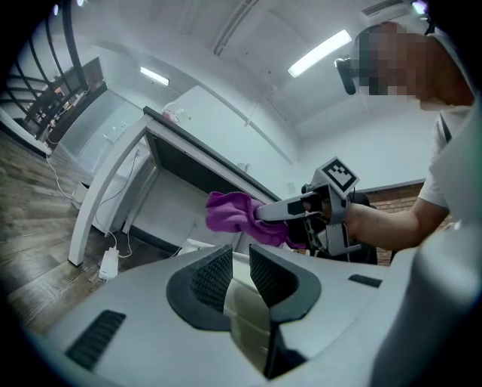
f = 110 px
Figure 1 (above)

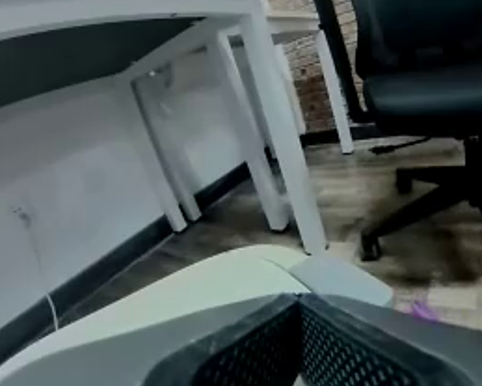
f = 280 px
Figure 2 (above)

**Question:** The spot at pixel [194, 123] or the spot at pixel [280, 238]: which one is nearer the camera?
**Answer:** The spot at pixel [280, 238]

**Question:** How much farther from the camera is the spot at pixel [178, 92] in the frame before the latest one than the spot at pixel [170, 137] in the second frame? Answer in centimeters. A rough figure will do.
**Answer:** 105cm

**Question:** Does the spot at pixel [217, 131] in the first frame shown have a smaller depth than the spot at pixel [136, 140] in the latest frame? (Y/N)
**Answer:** N

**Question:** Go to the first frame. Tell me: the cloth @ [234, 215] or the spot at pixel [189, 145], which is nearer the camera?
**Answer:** The cloth @ [234, 215]

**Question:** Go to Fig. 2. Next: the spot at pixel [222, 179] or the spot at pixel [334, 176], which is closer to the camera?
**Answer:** The spot at pixel [334, 176]

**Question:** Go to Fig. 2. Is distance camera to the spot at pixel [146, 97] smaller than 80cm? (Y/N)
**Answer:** N

